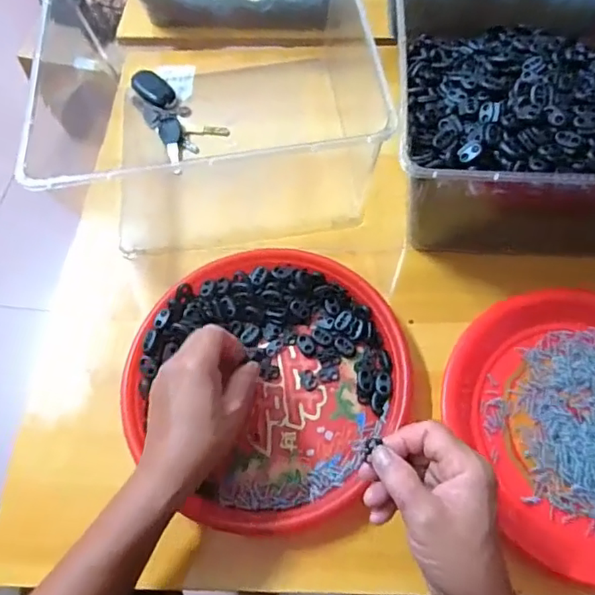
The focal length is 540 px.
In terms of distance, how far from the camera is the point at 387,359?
46.5 centimetres

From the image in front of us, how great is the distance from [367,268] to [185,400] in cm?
22.3

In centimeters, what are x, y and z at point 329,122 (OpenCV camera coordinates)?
(3.7, -19.9, 60.2)

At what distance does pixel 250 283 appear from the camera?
0.497 meters

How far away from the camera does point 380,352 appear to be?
473 mm

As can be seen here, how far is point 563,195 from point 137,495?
389 millimetres

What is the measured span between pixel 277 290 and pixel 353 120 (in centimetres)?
23.0

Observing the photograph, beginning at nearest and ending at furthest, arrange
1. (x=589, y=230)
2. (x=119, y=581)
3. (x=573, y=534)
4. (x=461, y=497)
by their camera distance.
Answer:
1. (x=461, y=497)
2. (x=119, y=581)
3. (x=573, y=534)
4. (x=589, y=230)

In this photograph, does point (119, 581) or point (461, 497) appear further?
point (119, 581)

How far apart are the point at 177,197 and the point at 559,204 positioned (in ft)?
1.211

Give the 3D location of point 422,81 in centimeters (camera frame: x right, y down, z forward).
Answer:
(12.1, -20.7, 50.2)

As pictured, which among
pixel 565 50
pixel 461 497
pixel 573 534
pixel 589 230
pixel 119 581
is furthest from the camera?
pixel 565 50

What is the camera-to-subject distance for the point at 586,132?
41.2cm

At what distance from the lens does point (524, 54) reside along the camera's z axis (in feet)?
1.684

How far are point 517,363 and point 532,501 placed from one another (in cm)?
11.5

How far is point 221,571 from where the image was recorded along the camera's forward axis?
431mm

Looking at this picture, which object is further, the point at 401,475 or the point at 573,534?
the point at 573,534

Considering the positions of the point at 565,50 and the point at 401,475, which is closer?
the point at 401,475

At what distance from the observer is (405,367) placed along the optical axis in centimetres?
45.0

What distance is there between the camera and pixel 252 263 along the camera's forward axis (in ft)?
1.662

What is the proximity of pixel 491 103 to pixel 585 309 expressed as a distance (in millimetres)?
201

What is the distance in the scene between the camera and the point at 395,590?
0.411 meters

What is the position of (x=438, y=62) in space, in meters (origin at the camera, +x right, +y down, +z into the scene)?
(0.143, -0.237, 0.526)
